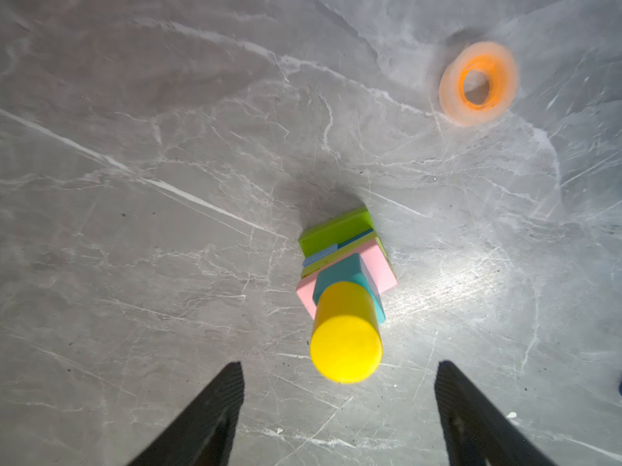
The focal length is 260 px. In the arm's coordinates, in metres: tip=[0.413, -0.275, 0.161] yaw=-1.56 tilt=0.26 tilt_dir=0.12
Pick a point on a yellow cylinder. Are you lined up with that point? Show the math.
Yellow cylinder: pixel (345, 342)
Spot straight below the gripper: (338, 356)
Offset right in the image ≈ 0.003 m
Offset up in the image ≈ 0.007 m
Image right, in the arm's axes = (cos(yaw), sin(yaw)) = (cos(-1.56), sin(-1.56)) = (0.011, -1.000)
Image up, in the arm's axes = (-sin(yaw), cos(yaw)) = (1.000, 0.011)
Move = offset right × image right + offset up × image up = 0.003 × (0.011, -1.000) + 0.007 × (1.000, 0.011) = (0.007, -0.003) m
New position = tip + move = (0.413, -0.275) + (0.007, -0.003) = (0.420, -0.278) m
Length of the move = √(0.007² + (-0.003)²) = 0.008 m
Lined up (within 0.02 m)? 0.008 < 0.02, so yes
